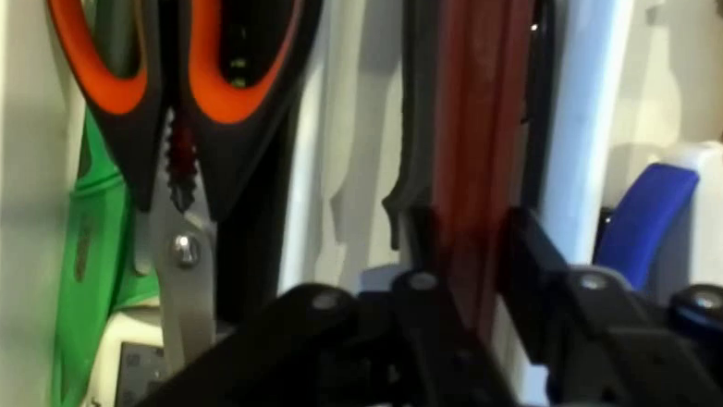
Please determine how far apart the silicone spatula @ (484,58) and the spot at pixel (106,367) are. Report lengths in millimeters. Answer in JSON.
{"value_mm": 180}
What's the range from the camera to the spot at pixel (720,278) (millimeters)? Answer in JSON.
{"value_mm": 238}
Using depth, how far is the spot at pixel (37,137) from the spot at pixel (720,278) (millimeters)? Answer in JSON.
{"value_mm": 236}
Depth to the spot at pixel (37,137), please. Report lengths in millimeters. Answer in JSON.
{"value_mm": 222}
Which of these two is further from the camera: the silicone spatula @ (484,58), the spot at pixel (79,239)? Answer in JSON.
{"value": "spot at pixel (79,239)"}
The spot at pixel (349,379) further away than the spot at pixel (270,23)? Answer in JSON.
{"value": false}
